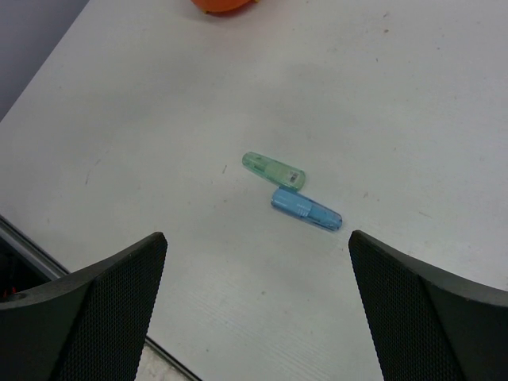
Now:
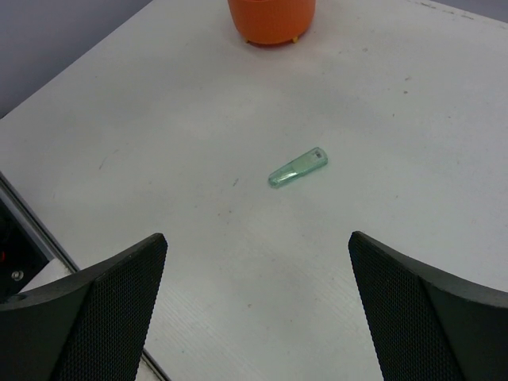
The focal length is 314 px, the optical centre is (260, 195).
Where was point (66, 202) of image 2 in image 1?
[61, 225]
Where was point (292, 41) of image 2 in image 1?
[254, 1]
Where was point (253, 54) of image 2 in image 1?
[215, 25]
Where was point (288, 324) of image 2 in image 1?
[305, 304]
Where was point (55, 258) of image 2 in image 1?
hidden
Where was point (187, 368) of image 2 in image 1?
[215, 365]
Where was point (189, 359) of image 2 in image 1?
[215, 356]
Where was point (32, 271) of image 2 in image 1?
hidden
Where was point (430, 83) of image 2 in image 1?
[411, 15]
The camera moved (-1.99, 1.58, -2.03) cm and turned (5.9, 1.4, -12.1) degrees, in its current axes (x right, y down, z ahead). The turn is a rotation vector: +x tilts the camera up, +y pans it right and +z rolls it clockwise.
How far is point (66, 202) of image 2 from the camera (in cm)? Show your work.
Match in image 1: (61, 225)
Lens distortion: small
Corrected for the turn = (61, 225) rotated by (-5.9, -1.4, 12.1) degrees = (43, 214)
Parallax in x = 43 - 66 = -23 px
Pixels from centre = 43 - 260 = -217 px
Depth = (focal length * move right - pixels from centre * move ahead) / parallax = (314 * (-1.99) - (-217) * (-2.03)) / (-23) = (-624.86 - 440.51) / (-23) = -1065.37 / (-23) = 46.3 cm
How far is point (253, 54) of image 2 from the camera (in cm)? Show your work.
Match in image 1: (215, 25)
Lens distortion: small
Corrected for the turn = (215, 25) rotated by (-5.9, -1.4, 12.1) degrees = (241, 58)
Parallax in x = 241 - 253 = -12 px
Pixels from centre = 241 - 260 = -19 px
Depth = (focal length * move right - pixels from centre * move ahead) / parallax = (314 * (-1.99) - (-19) * (-2.03)) / (-12) = (-624.86 - 38.57) / (-12) = -663.43 / (-12) = 55.3 cm
